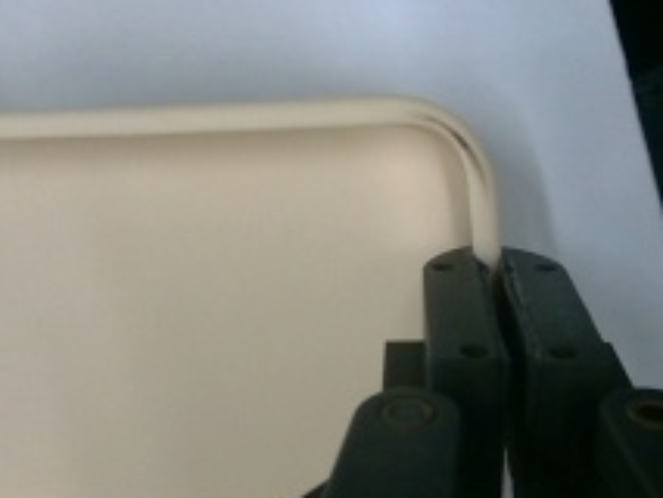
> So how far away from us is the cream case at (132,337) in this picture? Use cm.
12.7 centimeters.
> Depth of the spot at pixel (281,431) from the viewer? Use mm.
121 millimeters.
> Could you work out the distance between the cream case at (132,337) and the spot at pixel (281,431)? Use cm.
3.2 centimeters.
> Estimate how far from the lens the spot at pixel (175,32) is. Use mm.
134 millimeters.
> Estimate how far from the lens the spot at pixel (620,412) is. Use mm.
66 millimeters.
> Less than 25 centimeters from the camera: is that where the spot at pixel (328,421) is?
Yes.
